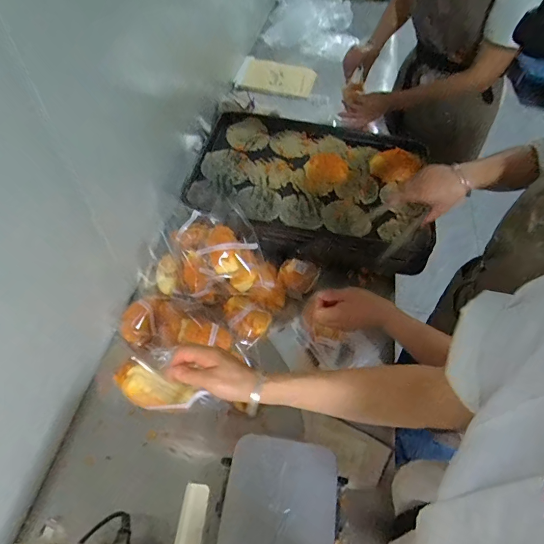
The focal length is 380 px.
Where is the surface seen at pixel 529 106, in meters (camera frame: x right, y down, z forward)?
(1.481, -0.951, 2.159)

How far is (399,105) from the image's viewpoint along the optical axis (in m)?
1.236

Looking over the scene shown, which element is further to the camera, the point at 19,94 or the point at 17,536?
the point at 19,94

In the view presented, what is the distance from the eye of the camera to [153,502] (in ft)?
2.132

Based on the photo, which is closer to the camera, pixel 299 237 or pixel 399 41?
pixel 299 237

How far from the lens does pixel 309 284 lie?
0.802m

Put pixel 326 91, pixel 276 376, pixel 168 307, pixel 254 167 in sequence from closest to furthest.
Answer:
pixel 276 376 → pixel 168 307 → pixel 254 167 → pixel 326 91

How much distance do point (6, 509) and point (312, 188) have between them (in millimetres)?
833

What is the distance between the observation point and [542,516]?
0.234 metres

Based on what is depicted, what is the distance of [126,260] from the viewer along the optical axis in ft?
2.718

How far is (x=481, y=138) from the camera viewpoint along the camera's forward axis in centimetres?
142.6

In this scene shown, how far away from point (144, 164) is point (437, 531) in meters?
1.050

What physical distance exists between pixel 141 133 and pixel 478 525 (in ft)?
3.708

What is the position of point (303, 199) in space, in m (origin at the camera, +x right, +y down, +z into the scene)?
(0.076, -0.176, 0.911)

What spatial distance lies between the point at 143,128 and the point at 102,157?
145 millimetres

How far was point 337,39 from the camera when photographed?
142.6cm

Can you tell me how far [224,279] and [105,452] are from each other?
37.8cm

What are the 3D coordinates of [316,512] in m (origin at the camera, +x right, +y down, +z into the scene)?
(0.060, 0.330, 0.515)

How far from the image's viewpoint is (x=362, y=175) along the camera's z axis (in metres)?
0.952

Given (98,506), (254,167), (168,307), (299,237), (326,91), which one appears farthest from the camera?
(326,91)

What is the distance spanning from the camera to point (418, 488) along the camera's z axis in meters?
0.532

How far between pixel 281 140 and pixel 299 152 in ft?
0.205

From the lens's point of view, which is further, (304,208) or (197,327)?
(304,208)
